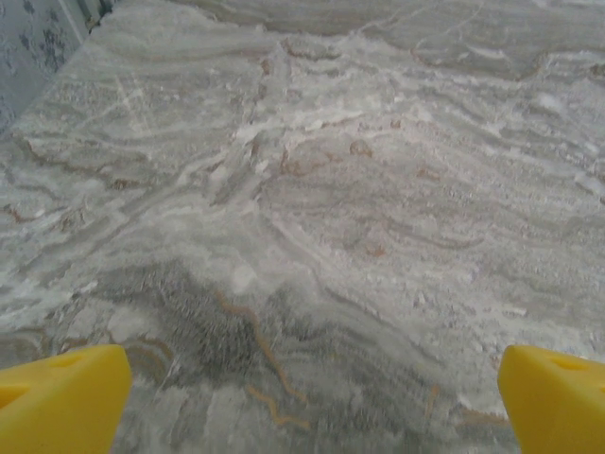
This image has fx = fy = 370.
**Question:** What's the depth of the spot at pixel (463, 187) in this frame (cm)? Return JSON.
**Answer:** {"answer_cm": 20.8}

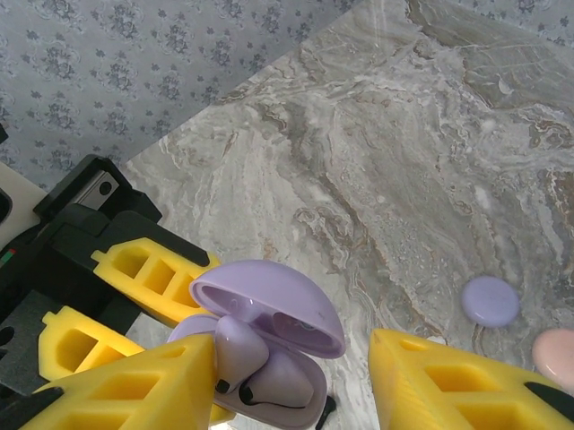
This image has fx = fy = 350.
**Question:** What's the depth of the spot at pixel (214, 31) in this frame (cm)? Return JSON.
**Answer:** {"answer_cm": 61.9}

